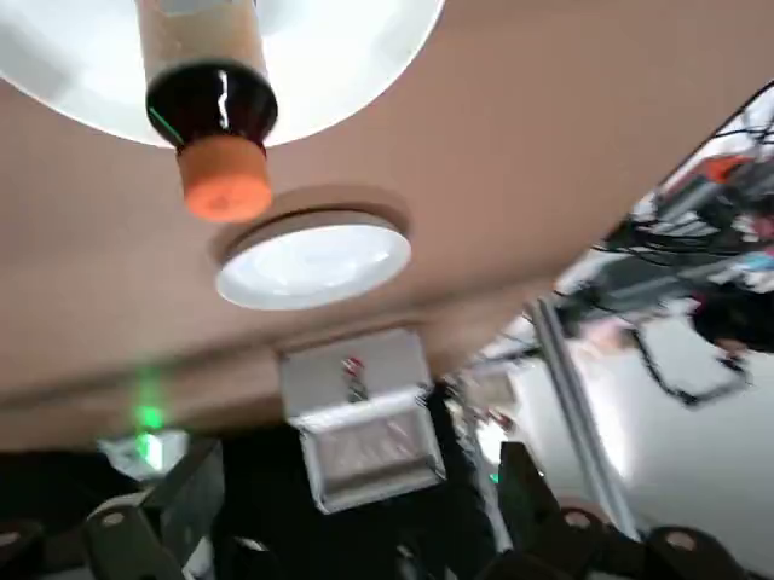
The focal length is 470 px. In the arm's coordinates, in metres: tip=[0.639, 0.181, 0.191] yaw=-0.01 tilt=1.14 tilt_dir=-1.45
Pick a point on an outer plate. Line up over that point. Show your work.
Outer plate: at (334, 53)
Going straight down, the gripper lands at: (263, 45)
Offset right in the image ≈ 0.031 m
Offset up in the image ≈ -0.011 m
Image right, in the arm's axes = (cos(yaw), sin(yaw)) = (cos(-0.01), sin(-0.01)) = (1.000, -0.010)
Image up, in the arm's axes = (-sin(yaw), cos(yaw)) = (0.010, 1.000)
Move = offset right × image right + offset up × image up = 0.031 × (1.000, -0.010) + (-0.011) × (0.010, 1.000) = (0.031, -0.011) m
New position = tip + move = (0.639, 0.181) + (0.031, -0.011) = (0.670, 0.170) m
Distance to move = √(0.031² + (-0.011)²) = 0.033 m
Lined up to begin with (within 0.02 m)? 0.033 ≥ 0.02, so no
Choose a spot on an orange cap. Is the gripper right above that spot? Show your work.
Orange cap: at (224, 174)
Going straight down, the gripper lands at: (263, 45)
Offset right in the image ≈ -0.018 m
Offset up in the image ≈ 0.044 m (measured in the arm's xy plane; from this camera angle, the point appears below the landing spot)
Image right, in the arm's axes = (cos(yaw), sin(yaw)) = (cos(-0.01), sin(-0.01)) = (1.000, -0.010)
Image up, in the arm's axes = (-sin(yaw), cos(yaw)) = (0.010, 1.000)
Move = offset right × image right + offset up × image up = -0.018 × (1.000, -0.010) + 0.044 × (0.010, 1.000) = (-0.018, 0.044) m
New position = tip + move = (0.639, 0.181) + (-0.018, 0.044) = (0.621, 0.225) m
Distance to move = √((-0.018)² + 0.044²) = 0.048 m
Lined up (within 0.02 m)? 0.048 ≥ 0.02, so no
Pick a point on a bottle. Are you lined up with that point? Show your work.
Bottle: at (211, 102)
Going straight down, the gripper lands at: (263, 45)
Offset right in the image ≈ -0.016 m
Offset up in the image ≈ 0.054 m (measured in the arm's xy plane; from this camera angle, the point appears below the landing spot)
Image right, in the arm's axes = (cos(yaw), sin(yaw)) = (cos(-0.01), sin(-0.01)) = (1.000, -0.010)
Image up, in the arm's axes = (-sin(yaw), cos(yaw)) = (0.010, 1.000)
Move = offset right × image right + offset up × image up = -0.016 × (1.000, -0.010) + 0.054 × (0.010, 1.000) = (-0.015, 0.054) m
New position = tip + move = (0.639, 0.181) + (-0.015, 0.054) = (0.624, 0.235) m
Distance to move = √((-0.015)² + 0.054²) = 0.056 m
Lined up (within 0.02 m)? 0.056 ≥ 0.02, so no
